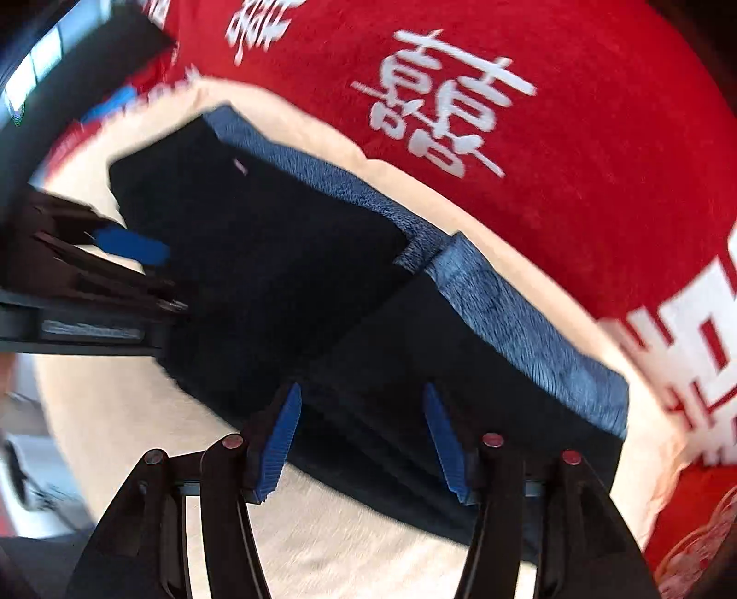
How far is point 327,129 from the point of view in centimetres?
30.6

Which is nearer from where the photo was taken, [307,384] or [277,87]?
[307,384]

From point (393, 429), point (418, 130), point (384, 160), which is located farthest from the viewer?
point (384, 160)

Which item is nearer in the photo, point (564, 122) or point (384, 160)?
point (564, 122)

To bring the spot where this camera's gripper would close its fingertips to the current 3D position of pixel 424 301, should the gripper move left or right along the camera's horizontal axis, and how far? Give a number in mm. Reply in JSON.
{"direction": "right", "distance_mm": 34}

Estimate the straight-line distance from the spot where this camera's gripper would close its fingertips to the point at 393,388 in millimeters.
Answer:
14

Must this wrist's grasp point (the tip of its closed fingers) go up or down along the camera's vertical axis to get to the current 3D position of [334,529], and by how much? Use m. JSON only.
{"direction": "down", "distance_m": 0.092}

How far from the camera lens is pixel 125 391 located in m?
0.151

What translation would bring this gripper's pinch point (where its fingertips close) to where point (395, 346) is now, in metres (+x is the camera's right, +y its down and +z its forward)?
(0.016, -0.019, 0.014)

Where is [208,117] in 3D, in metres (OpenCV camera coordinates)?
(-0.193, -0.246, 0.254)

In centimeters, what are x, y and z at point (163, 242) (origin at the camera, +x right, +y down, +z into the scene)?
(-17.1, -6.0, 19.4)

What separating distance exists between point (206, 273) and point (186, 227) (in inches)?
2.36

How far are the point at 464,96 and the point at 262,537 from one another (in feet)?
1.184

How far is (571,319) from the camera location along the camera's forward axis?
8.29 inches

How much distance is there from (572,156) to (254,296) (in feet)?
0.845

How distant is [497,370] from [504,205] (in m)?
0.156

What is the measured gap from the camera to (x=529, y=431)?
0.134 metres

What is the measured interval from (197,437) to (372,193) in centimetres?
22.6

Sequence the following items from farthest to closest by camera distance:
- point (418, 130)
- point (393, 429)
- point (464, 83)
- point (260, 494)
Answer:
point (418, 130)
point (464, 83)
point (393, 429)
point (260, 494)

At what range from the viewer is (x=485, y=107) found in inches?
6.92

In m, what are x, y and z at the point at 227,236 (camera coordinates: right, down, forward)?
(-0.106, -0.059, 0.198)

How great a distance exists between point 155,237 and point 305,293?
0.158 meters

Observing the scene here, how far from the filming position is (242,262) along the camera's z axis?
0.614 ft

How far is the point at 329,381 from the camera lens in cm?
12.9

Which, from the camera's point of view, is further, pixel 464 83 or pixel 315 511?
pixel 464 83

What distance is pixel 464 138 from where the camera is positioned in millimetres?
207

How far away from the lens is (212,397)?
0.152m
